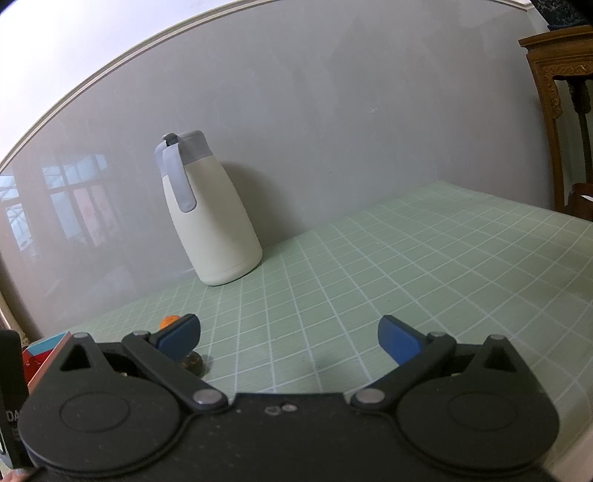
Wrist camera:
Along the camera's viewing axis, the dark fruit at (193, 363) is 24 cm out.
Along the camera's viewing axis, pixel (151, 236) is 54 cm out.
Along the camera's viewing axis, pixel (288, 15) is 42 cm out.
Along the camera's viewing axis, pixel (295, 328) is 27 cm out.
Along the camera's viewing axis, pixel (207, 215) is 41 cm out.
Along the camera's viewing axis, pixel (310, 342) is 25 cm out.
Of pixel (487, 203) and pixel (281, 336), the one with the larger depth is pixel (487, 203).
